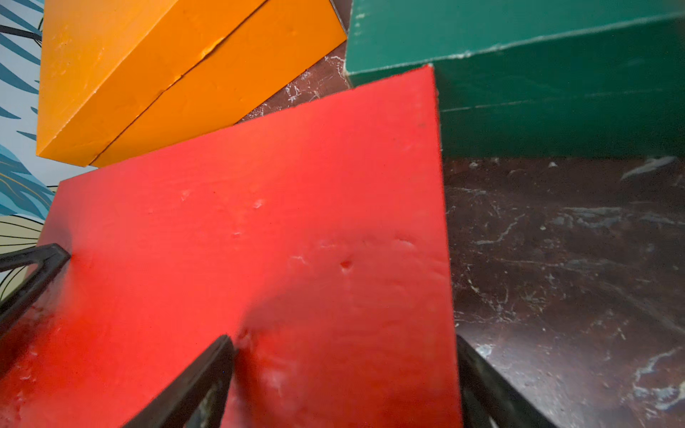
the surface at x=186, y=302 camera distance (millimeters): 119
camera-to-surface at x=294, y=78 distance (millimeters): 278
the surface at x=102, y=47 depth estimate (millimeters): 224
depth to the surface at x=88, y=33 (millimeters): 244
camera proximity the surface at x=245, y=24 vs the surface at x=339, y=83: surface at x=245, y=24
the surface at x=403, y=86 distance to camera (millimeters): 90
